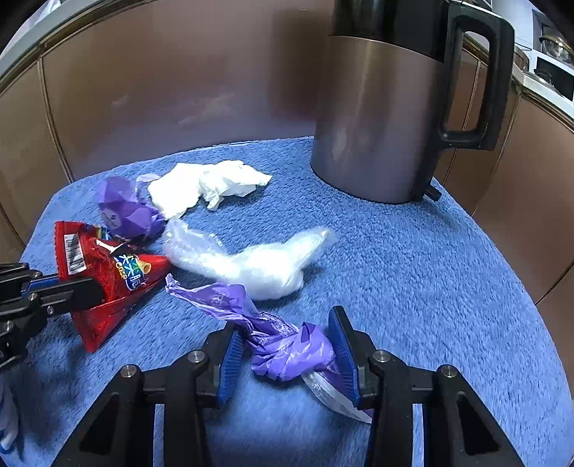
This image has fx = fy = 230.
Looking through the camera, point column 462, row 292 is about 6 in away.
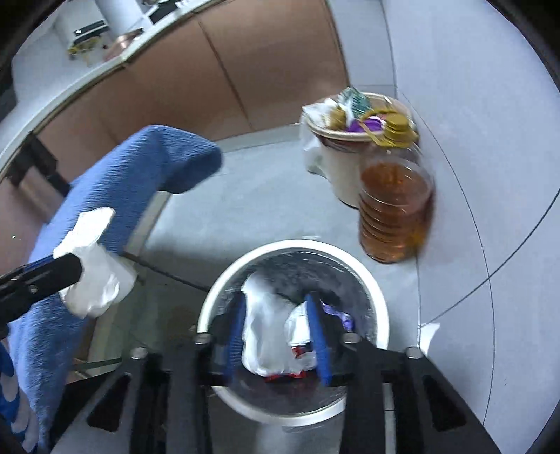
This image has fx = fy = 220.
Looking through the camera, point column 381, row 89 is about 20 in away.
